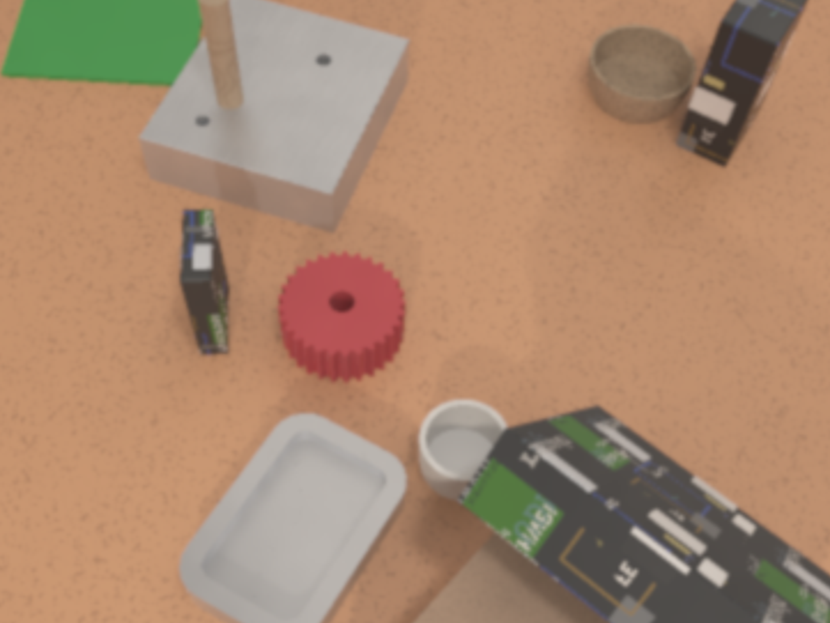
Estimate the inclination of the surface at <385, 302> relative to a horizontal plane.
0 deg
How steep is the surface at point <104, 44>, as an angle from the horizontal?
0 deg
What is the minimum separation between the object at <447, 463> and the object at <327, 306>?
3.7 centimetres
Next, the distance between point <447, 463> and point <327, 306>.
8.4 centimetres
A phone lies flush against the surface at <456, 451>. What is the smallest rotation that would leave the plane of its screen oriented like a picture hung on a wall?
90 deg
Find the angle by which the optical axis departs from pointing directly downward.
35 deg
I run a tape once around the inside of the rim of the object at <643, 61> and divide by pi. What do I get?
5.1 centimetres
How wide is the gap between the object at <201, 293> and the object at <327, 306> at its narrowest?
2.3 centimetres
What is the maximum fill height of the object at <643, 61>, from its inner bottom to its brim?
1.6 centimetres
